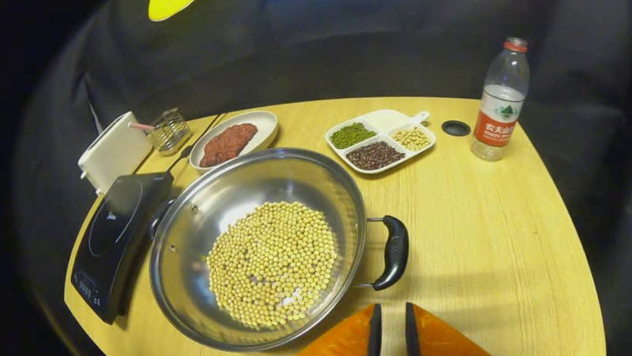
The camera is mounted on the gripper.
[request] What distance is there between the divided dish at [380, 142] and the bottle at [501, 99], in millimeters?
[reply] 213
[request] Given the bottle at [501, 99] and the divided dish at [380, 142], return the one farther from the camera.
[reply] divided dish
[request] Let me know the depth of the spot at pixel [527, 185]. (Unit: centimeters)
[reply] 27.2
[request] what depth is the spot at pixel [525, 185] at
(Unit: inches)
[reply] 10.7
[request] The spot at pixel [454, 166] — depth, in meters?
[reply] 0.343
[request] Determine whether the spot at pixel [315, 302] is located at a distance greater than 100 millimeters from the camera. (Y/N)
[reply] Y.
